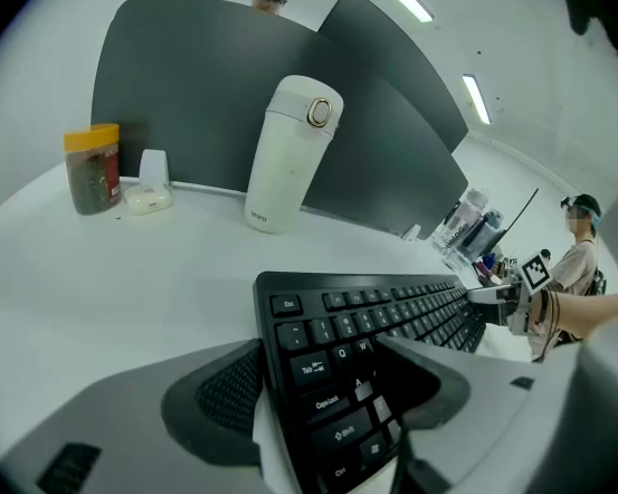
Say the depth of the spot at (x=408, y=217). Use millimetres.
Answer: 393 millimetres
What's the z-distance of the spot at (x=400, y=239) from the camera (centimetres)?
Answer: 42.4 centimetres
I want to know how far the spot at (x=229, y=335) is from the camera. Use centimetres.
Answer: 10.1 centimetres
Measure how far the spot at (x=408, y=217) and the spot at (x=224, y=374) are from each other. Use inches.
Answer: 18.4 inches
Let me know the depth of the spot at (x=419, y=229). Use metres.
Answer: 0.435 metres
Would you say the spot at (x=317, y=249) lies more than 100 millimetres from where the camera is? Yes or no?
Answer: yes
